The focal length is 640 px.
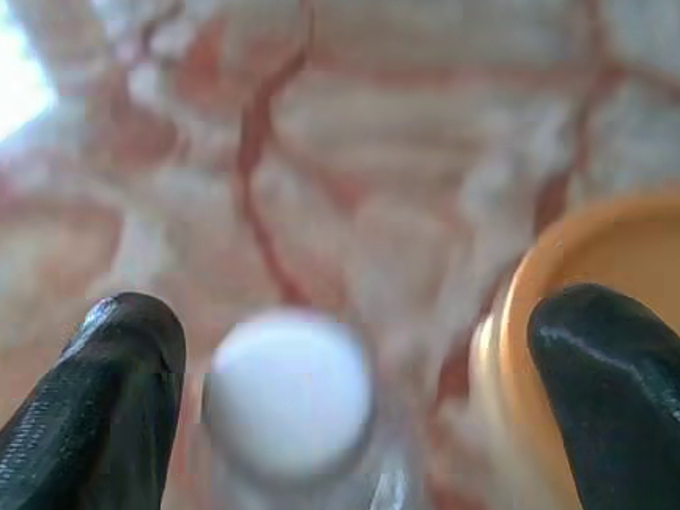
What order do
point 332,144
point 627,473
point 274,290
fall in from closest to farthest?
point 627,473 < point 274,290 < point 332,144

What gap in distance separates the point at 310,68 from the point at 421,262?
12.5cm

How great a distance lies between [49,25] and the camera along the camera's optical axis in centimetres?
35.2

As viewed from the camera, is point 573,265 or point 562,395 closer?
point 562,395

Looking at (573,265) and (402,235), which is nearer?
(573,265)

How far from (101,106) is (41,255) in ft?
0.288

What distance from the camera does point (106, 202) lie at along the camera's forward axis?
0.933 ft

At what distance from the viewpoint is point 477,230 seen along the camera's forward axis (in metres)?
0.277

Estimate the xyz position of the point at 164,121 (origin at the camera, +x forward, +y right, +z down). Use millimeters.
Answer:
(311, -84, -64)

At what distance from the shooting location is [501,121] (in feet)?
1.017

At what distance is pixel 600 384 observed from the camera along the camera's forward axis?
8.2 cm

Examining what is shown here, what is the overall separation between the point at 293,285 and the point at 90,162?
11.7 centimetres

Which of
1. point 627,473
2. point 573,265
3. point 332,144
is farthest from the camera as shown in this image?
point 332,144

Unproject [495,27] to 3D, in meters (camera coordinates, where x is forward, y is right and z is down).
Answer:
(0.347, 0.081, -0.119)

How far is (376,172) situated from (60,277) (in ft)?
0.472

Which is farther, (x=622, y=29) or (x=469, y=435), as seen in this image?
(x=622, y=29)

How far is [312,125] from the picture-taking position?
309 mm

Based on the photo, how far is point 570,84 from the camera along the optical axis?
0.324 m

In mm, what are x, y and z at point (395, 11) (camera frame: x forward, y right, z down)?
(355, 30, -130)

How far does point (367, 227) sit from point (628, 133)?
5.24 inches

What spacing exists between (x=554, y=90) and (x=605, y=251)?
14.3 cm

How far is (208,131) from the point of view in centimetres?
30.7

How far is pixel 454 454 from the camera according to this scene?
0.735 ft
